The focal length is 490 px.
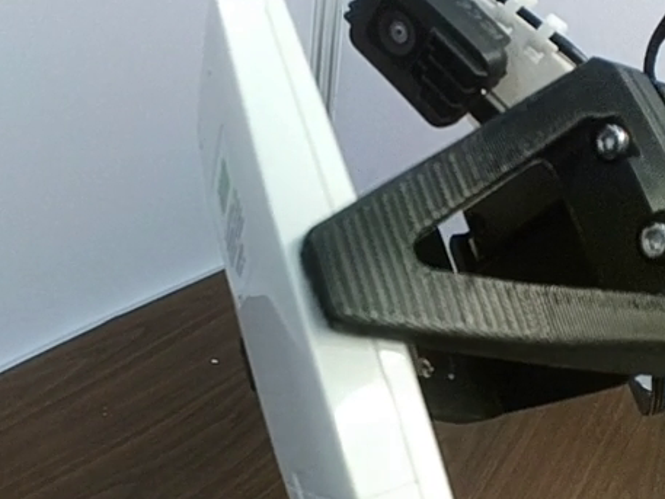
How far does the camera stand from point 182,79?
604mm

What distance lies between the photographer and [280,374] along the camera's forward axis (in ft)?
0.268

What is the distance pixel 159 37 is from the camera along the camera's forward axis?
1.821 ft

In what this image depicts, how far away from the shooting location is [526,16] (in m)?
0.137

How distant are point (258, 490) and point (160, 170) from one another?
42.7 cm

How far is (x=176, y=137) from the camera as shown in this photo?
624 mm

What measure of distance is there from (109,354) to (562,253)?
0.538 meters

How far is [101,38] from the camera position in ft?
1.629

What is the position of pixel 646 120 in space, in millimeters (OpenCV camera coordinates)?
(61, -27, 81)

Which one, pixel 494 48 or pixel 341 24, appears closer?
pixel 494 48

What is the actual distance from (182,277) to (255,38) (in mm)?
646

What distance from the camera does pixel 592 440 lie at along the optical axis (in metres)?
0.450

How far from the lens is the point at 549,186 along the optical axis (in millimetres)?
99

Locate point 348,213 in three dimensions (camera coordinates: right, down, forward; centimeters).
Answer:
(0.2, -0.5, 7.2)

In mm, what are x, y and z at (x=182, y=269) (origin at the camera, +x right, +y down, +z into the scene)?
(-219, 28, 693)

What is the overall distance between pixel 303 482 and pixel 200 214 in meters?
0.648

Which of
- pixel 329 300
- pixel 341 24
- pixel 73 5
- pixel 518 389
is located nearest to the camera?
pixel 329 300

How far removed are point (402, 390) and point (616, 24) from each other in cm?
62.7

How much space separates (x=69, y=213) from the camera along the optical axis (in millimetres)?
531

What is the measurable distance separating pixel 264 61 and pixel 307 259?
40mm

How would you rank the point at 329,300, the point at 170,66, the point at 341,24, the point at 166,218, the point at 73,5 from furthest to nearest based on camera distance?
the point at 341,24, the point at 166,218, the point at 170,66, the point at 73,5, the point at 329,300

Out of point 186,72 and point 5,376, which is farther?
point 186,72

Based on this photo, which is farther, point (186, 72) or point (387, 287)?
point (186, 72)
